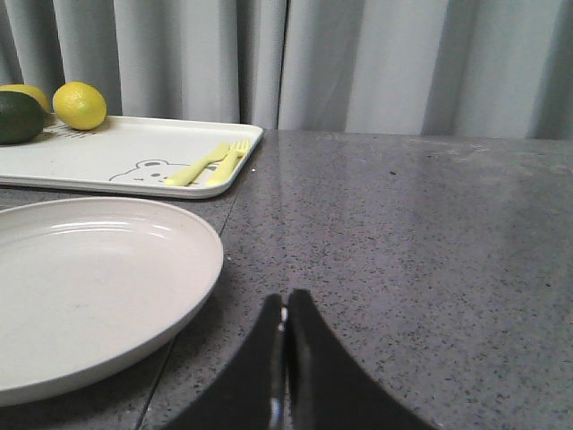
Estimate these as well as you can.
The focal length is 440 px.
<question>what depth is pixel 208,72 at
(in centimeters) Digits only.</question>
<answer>67.7</answer>
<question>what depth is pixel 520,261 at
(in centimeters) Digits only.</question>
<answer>34.2</answer>
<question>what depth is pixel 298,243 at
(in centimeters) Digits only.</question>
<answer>35.5</answer>
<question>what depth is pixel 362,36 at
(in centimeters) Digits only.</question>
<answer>65.6</answer>
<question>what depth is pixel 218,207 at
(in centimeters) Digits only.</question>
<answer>41.5</answer>
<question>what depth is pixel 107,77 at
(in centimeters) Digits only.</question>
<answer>73.9</answer>
